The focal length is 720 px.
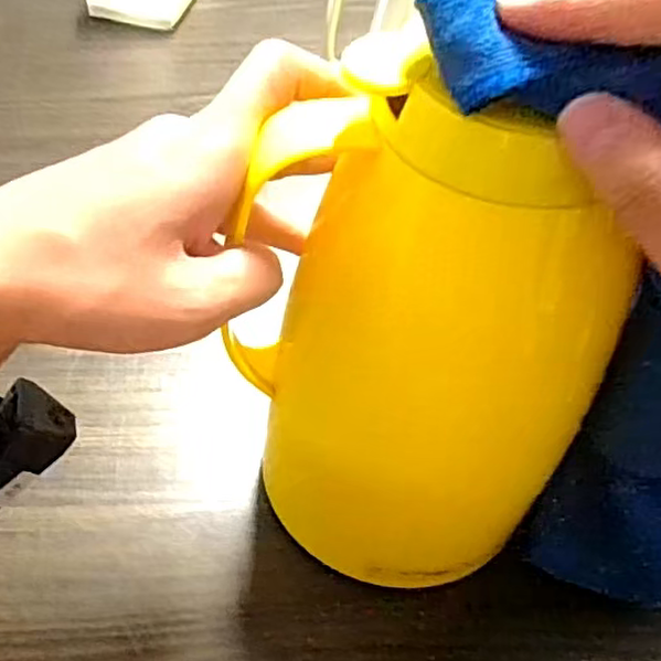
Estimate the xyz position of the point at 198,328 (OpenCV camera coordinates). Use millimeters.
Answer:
(-47, 0, 244)

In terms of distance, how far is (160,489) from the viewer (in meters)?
0.424

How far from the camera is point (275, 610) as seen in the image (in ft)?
1.244

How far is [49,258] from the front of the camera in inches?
8.94

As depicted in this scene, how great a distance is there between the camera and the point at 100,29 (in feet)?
2.435

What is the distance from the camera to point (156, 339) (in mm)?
238

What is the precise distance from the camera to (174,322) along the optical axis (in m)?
0.238

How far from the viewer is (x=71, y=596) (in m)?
0.371

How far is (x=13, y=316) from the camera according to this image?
22.1 centimetres

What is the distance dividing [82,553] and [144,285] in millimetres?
230

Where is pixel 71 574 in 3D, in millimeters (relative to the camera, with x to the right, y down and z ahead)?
(-150, 140, 380)

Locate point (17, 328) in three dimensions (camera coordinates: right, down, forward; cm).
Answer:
(-10.3, 0.0, 22.3)

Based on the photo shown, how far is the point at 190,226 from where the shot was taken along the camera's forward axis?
0.244 m
